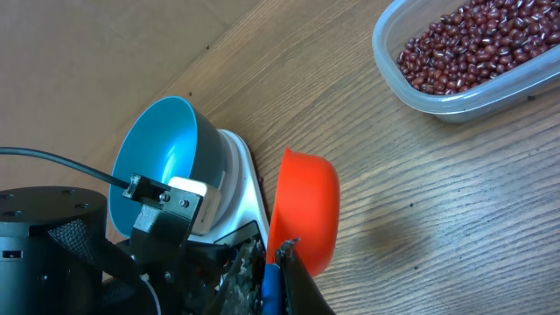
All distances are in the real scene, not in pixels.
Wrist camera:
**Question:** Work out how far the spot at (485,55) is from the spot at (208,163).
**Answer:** About 254 mm.

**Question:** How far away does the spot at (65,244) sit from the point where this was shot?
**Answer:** About 133 mm.

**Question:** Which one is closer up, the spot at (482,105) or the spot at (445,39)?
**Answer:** The spot at (482,105).

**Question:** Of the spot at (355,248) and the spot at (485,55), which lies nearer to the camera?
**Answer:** The spot at (485,55).

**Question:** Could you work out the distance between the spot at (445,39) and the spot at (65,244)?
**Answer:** About 296 mm.

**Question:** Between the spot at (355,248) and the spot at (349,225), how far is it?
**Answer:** About 22 mm.

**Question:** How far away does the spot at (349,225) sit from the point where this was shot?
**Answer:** About 274 mm.

